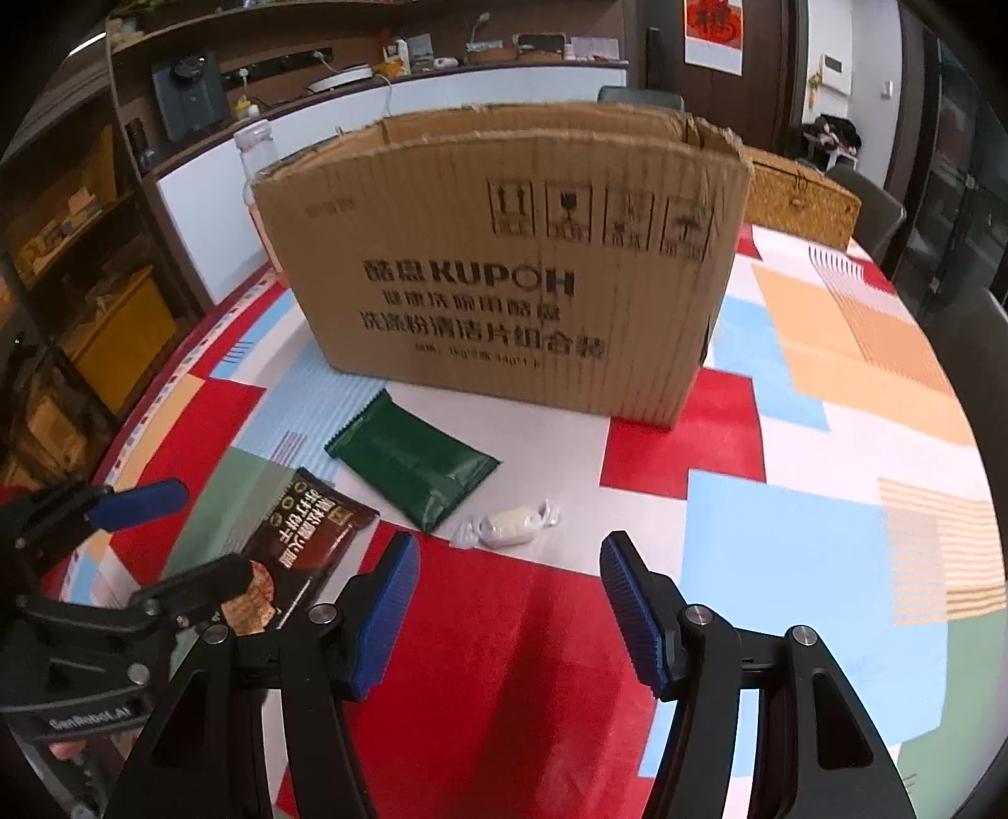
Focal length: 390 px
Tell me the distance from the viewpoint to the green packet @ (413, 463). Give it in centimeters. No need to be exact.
approx. 20 centimeters
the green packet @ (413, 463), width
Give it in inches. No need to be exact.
approx. 2 inches
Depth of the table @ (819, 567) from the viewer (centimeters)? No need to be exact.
approx. 15 centimeters
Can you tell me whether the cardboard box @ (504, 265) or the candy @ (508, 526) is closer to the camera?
the cardboard box
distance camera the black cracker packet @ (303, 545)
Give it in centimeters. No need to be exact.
approx. 17 centimeters
